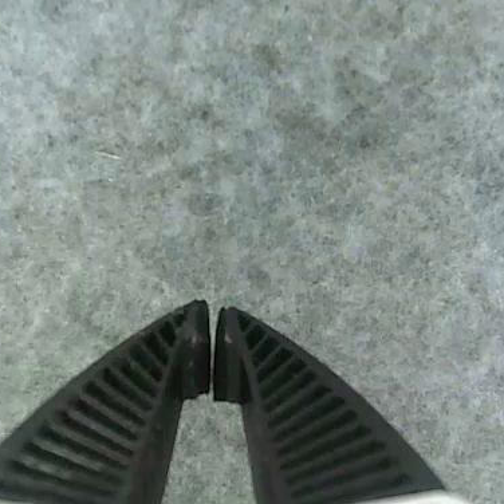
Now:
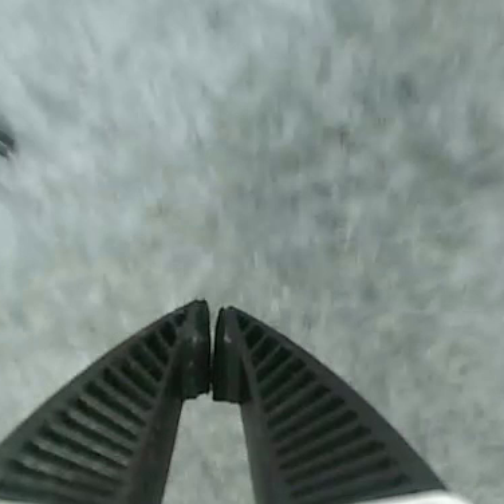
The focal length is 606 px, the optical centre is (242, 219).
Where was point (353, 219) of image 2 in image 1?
[234, 202]
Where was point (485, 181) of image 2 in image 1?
[367, 145]
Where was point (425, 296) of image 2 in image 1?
[322, 274]
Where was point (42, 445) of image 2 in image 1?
on the gripper
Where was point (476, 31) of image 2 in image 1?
out of view
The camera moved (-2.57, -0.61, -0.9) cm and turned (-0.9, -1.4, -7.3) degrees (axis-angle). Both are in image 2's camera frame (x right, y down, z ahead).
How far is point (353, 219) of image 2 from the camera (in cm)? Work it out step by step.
In image 1: (234, 202)
Lens distortion: small
Without the rotation = (234, 202) rotated by (0.9, 1.4, 7.3) degrees = (252, 193)
Disparity in x = 252 - 353 = -101 px
Pixels from centre = 252 - 242 = 10 px
Depth = (focal length × move right - pixels from centre × move ahead) / disparity = (606 × (-2.57) - 10 × (-0.9)) / (-101) = (-1557.42 - (-9)) / (-101) = -1548.42 / (-101) = 15.3 cm
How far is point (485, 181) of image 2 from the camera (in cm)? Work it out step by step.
In image 1: (367, 145)
Lens distortion: small
Without the rotation = (367, 145) rotated by (0.9, 1.4, 7.3) degrees = (392, 152)
Disparity in x = 392 - 485 = -93 px
Pixels from centre = 392 - 242 = 150 px
Depth = (focal length × move right - pixels from centre × move ahead) / disparity = (606 × (-2.57) - 150 × (-0.9)) / (-93) = (-1557.42 - (-135)) / (-93) = -1422.42 / (-93) = 15.3 cm
